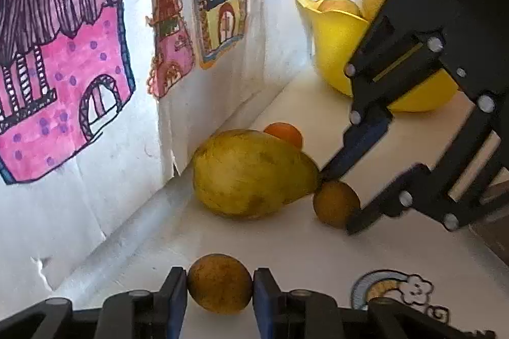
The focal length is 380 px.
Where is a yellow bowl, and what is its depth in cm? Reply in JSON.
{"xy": [338, 31], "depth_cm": 32.6}
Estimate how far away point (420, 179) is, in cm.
16.4
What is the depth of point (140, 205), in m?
0.20
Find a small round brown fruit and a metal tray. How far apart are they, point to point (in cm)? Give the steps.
Small round brown fruit: at (220, 284), depth ≈ 14.9 cm
Metal tray: at (505, 231), depth ≈ 20.5 cm
Gap across the image ≈ 19.9 cm
Depth gap = 20.5 - 14.9 = 5.6 cm
Straight-line distance = √(gap across the image² + depth gap²) = √(19.9² + 5.6²) = 20.7 cm
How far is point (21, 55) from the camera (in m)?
0.11
